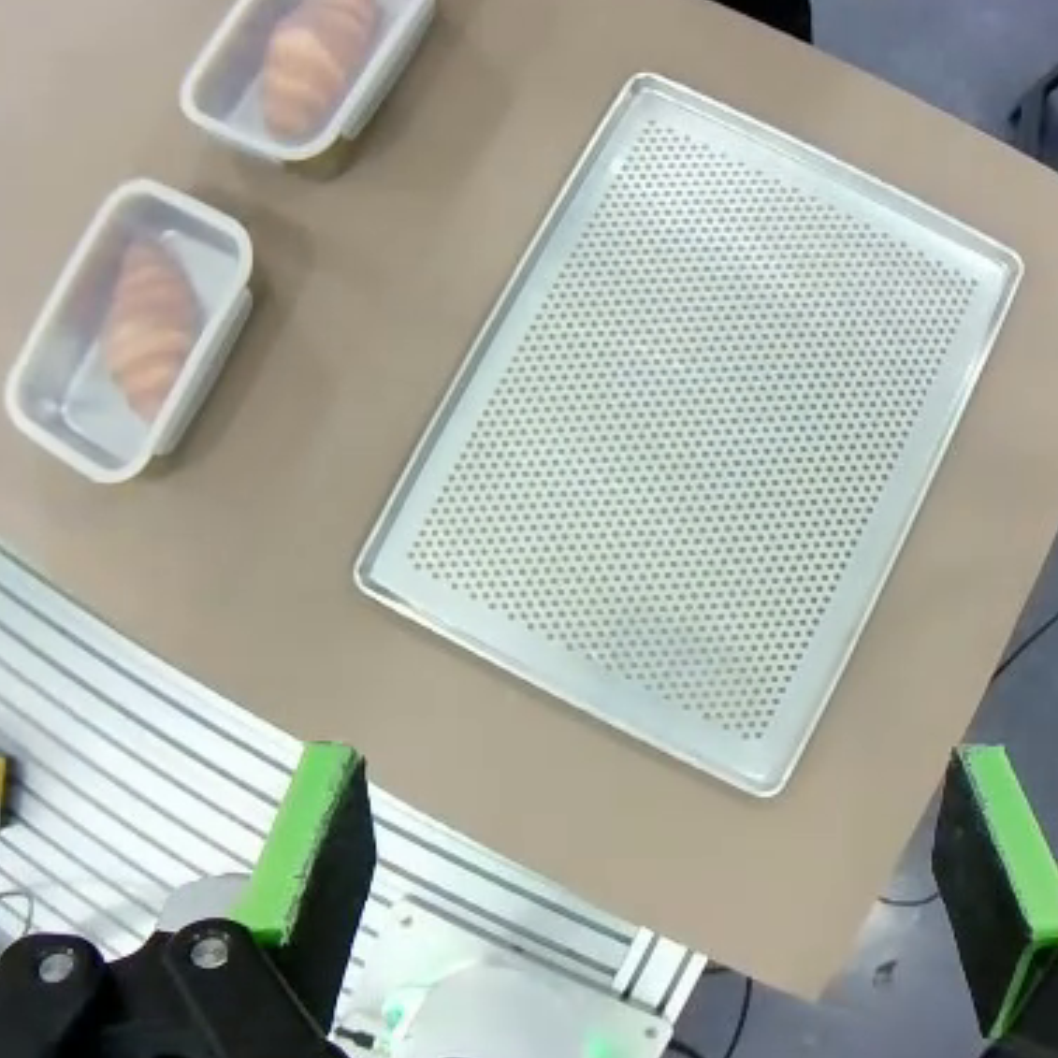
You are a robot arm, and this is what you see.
Which vertical rule-of-thirds line is the container at (68, 405) nearer to: left or right? Answer: Left
If the photo were mistakenly rotated 180 degrees and then flipped left-to-right, which side of centre would the container at (68, 405) be on, right or left? Answer: Left
